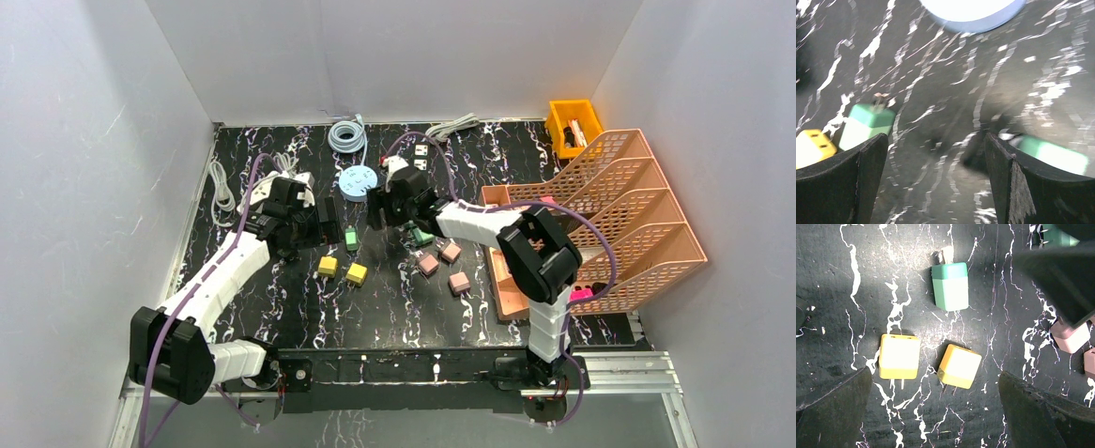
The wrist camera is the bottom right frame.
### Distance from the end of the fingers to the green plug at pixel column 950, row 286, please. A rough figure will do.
10 centimeters.

